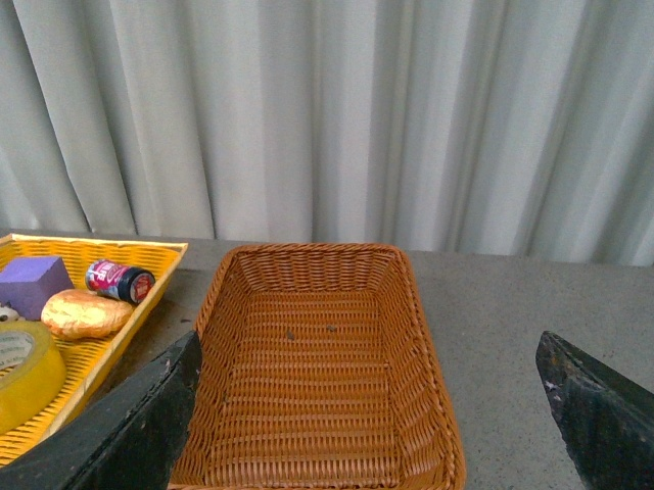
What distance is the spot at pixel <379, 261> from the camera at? About 562 millimetres.
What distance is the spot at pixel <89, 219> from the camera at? About 722 millimetres.
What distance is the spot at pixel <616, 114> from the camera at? About 564 millimetres.
